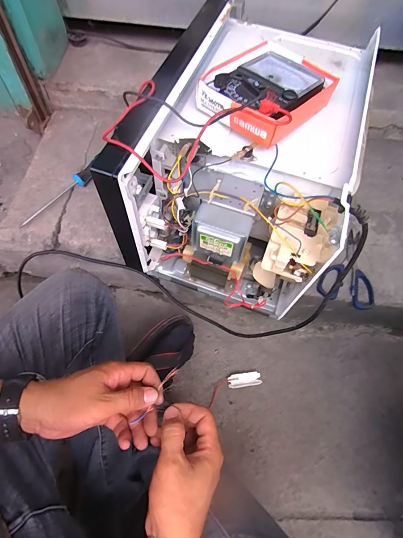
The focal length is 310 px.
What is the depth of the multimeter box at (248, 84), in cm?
41.5
